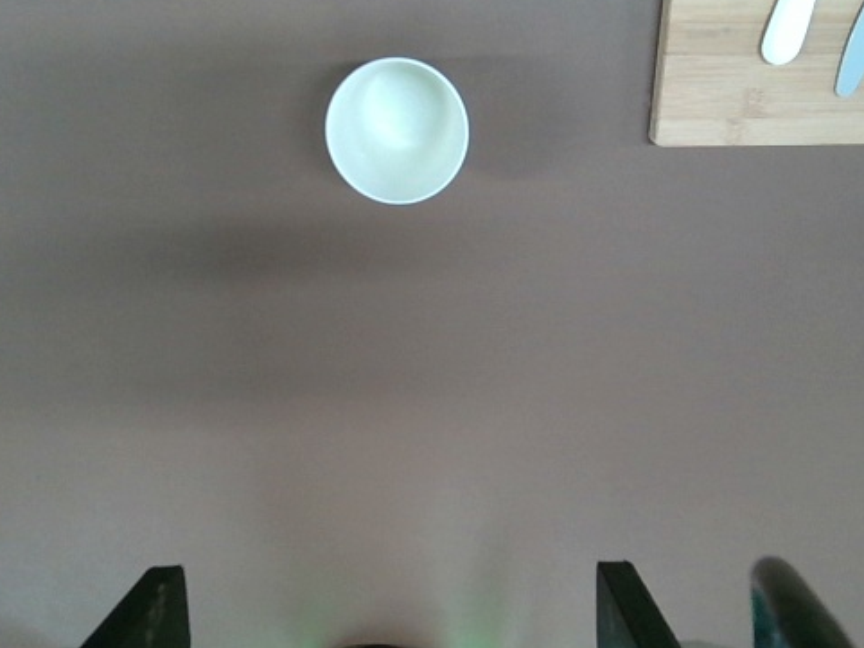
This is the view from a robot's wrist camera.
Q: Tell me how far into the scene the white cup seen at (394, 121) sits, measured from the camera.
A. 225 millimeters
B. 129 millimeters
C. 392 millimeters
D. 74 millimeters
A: C
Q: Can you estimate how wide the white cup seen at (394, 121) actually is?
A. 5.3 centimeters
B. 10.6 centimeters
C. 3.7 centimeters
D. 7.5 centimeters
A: D
